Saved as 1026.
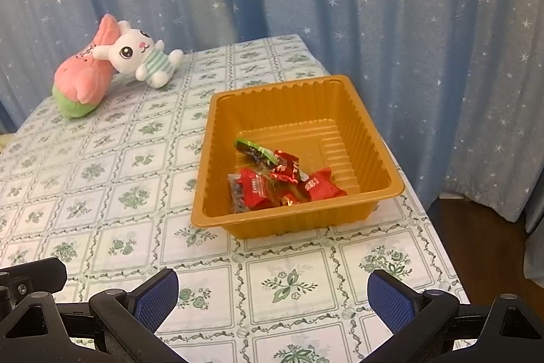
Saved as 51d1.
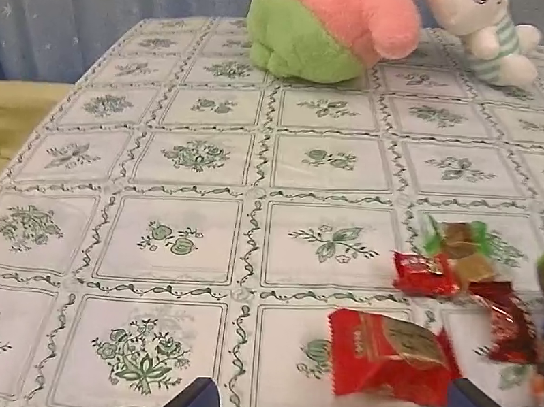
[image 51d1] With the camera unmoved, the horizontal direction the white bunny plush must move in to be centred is left.
